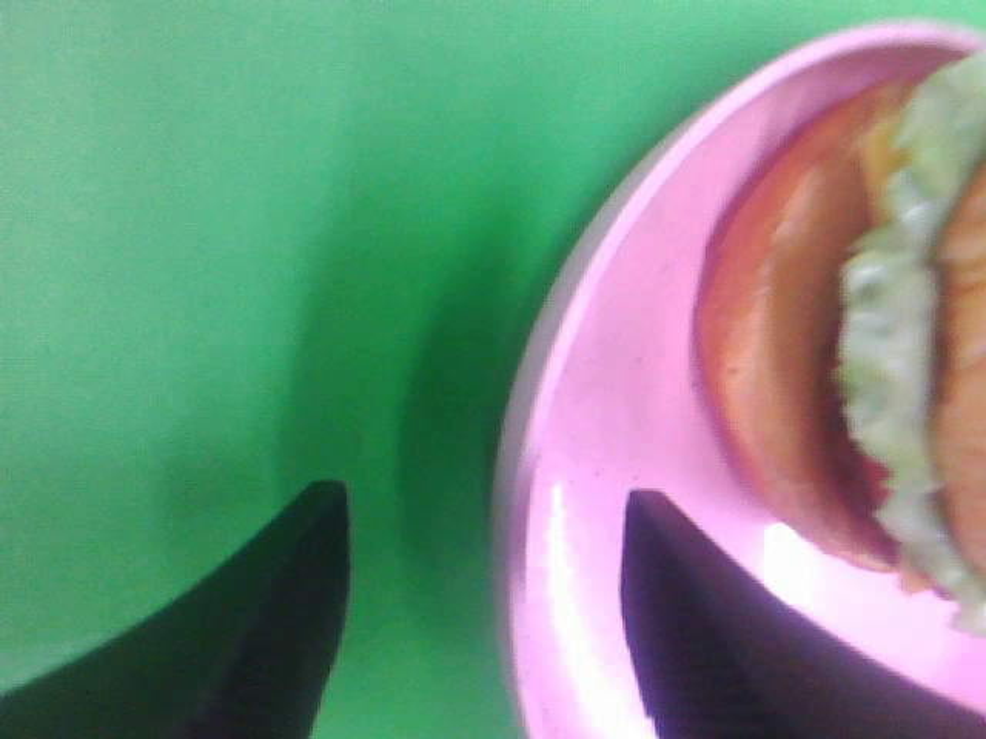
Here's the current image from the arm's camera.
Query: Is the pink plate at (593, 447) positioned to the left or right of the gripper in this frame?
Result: Right
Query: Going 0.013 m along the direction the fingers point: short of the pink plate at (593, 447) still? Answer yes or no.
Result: Yes
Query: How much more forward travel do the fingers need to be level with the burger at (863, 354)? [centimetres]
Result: Roughly 2.1 cm
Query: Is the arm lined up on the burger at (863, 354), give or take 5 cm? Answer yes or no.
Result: No
